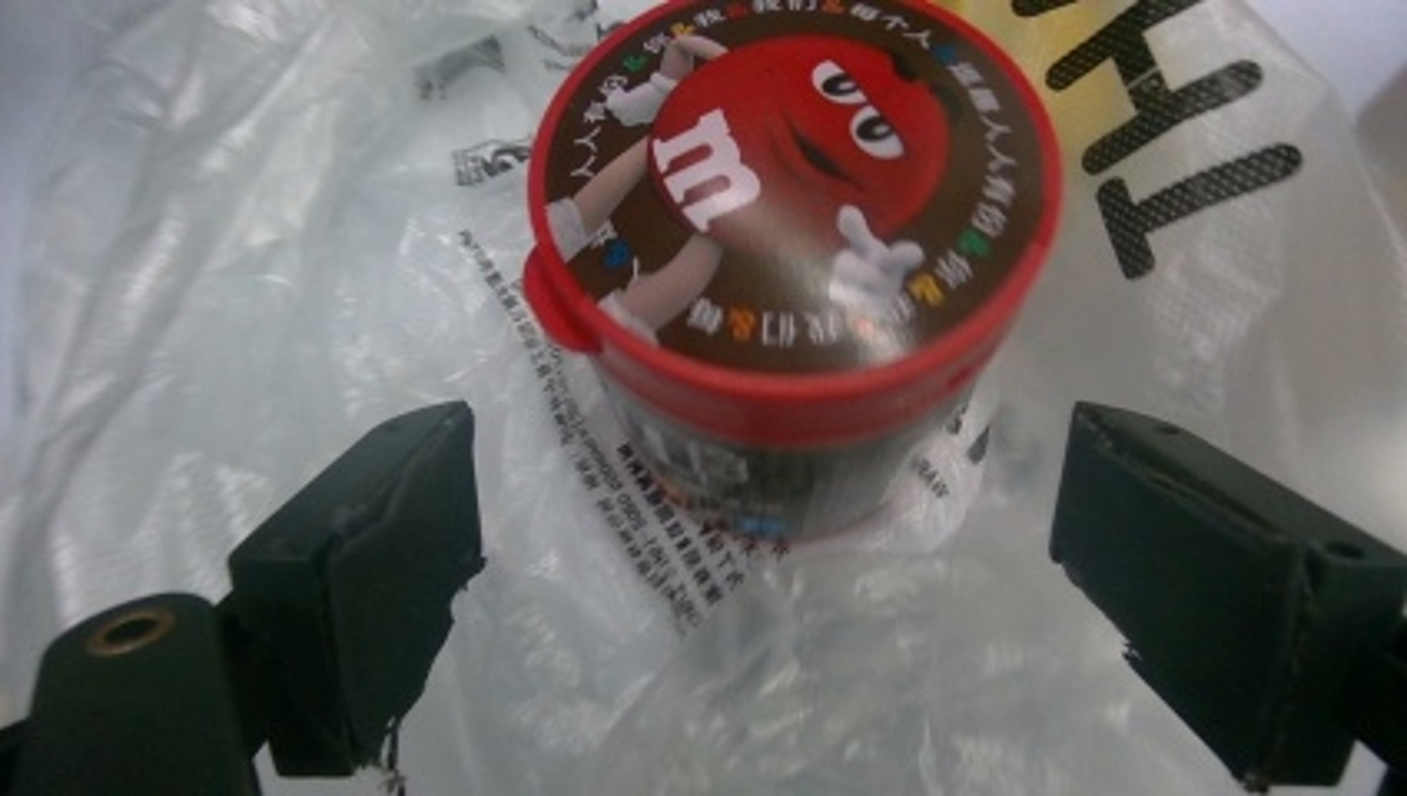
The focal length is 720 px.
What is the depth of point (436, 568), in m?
0.082
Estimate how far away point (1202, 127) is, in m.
0.113
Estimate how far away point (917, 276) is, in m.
0.078
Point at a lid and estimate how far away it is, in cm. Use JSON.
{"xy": [798, 170], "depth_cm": 8.2}
